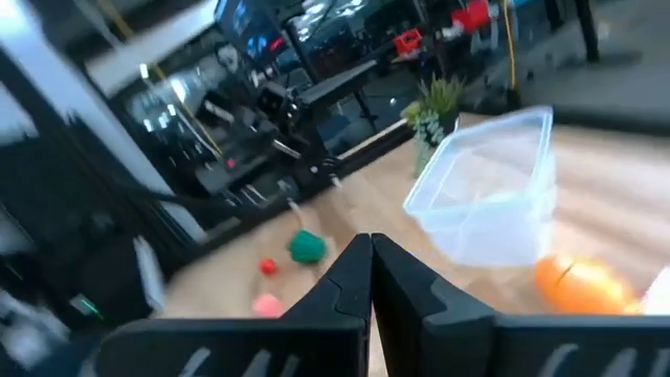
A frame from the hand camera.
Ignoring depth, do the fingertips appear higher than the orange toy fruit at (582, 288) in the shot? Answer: Yes
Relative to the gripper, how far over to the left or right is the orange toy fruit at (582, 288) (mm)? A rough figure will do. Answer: 153 mm right
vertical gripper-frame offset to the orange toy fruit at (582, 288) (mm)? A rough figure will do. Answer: 88 mm down
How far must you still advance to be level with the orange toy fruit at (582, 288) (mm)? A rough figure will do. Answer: Around 96 mm
